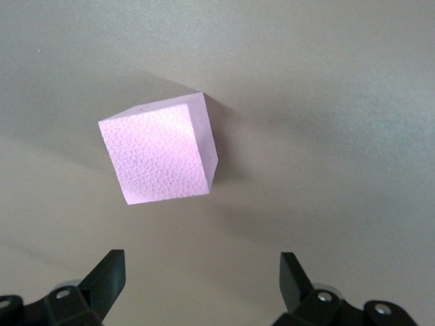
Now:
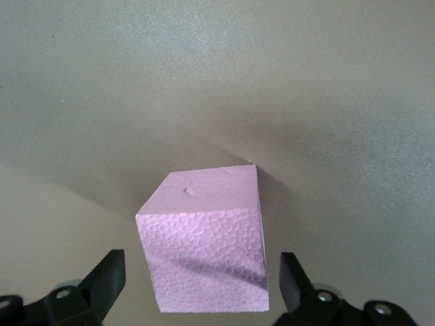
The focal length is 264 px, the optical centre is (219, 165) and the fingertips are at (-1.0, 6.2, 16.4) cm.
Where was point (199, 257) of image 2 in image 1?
[150, 152]
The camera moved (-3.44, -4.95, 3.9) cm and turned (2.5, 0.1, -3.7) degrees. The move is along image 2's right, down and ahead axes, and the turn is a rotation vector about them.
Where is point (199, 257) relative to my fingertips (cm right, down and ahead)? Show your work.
Match in image 1: (150, 152)
Lens distortion: small
Without the rotation = (150, 152) rotated by (-2.5, -0.1, 3.7) degrees = (150, 159)
Parallax in y = 159 − 257 = -98 px
Pixels from centre = 159 − 165 = -6 px
Depth = (focal length × move down − pixels from centre × move ahead) / parallax = (264 × (-4.95) − (-6) × 3.9) / (-98) = (-1306.8 − (-23.4)) / (-98) = -1283.4 / (-98) = 13.1 cm
Right of the camera = (x − centre x) × depth / focal length = (199 − 219) × 13.1 / 264 = -1.0 cm
Down from the camera = (y − centre y) × depth / focal length = (257 − 165) × 13.1 / 264 = 4.6 cm
From the fingertips = (right, down, depth) − fingertips = (-1.0, 4.6, 13.1) − (-1.0, 6.2, 16.4) = (0.0, -1.6, -3.3) cm
Is that point where the fingertips would close? no
